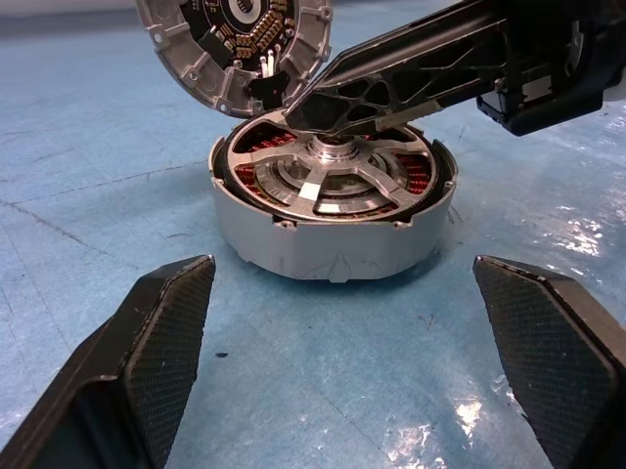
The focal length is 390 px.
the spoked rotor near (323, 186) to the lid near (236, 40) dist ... 0.075 m
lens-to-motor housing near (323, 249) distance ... 0.123 m
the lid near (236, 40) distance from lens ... 0.158 m
